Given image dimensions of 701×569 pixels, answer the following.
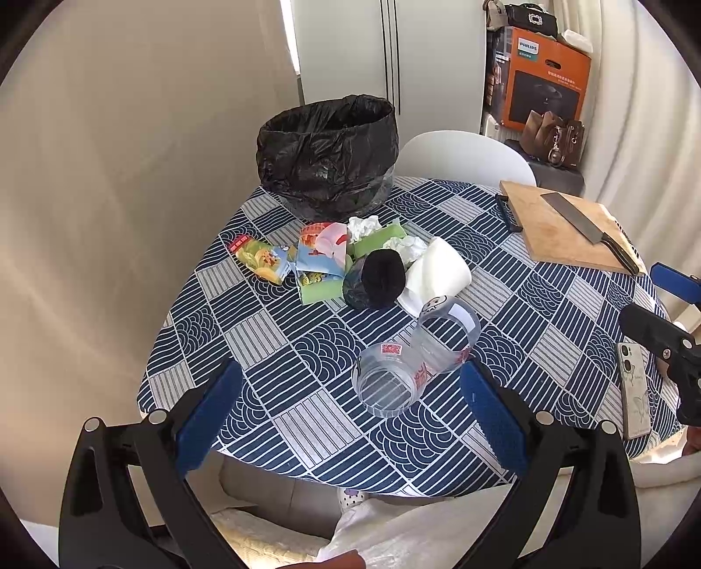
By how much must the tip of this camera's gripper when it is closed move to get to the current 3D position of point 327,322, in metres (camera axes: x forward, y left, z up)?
(0.225, 0.028, -0.016)

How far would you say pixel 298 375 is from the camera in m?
0.311

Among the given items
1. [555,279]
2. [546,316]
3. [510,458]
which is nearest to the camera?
[510,458]

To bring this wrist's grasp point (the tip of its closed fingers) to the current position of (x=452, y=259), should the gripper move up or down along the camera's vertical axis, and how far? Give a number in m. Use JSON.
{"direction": "up", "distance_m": 0.067}

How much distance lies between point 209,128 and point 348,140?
1.857 feet

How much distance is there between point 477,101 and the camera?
1077 mm

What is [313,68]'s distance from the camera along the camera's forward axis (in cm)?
108.9

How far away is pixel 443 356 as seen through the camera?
0.309 m

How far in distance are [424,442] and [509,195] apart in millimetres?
508

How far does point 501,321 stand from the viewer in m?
0.328

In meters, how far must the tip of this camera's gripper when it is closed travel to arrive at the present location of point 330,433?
0.186

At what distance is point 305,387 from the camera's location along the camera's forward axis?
0.988 feet

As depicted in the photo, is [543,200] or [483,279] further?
[543,200]

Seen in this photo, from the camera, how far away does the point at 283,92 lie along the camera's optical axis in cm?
101.9

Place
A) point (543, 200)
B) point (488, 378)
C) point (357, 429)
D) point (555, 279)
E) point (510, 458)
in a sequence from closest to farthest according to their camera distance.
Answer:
point (510, 458) < point (488, 378) < point (357, 429) < point (555, 279) < point (543, 200)

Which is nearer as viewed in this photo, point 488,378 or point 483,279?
point 488,378

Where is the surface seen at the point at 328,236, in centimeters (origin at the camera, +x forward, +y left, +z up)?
(37.3, 2.9, 6.7)

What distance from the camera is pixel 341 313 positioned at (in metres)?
0.362

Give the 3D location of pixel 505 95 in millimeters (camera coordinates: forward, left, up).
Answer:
(833, -698, 850)

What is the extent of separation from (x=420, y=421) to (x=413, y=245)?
21.9 cm

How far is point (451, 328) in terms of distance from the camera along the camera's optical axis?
332 millimetres

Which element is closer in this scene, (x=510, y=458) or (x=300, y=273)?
(x=510, y=458)

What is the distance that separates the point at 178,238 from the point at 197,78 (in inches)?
18.81

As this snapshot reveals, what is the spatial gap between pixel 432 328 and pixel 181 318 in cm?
38.6

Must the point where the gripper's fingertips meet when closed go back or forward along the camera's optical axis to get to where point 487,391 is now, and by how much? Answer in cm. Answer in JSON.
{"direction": "back", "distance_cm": 4.6}

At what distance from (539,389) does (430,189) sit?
0.443m

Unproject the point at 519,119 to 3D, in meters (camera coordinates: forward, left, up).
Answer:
(0.886, -0.783, 0.764)
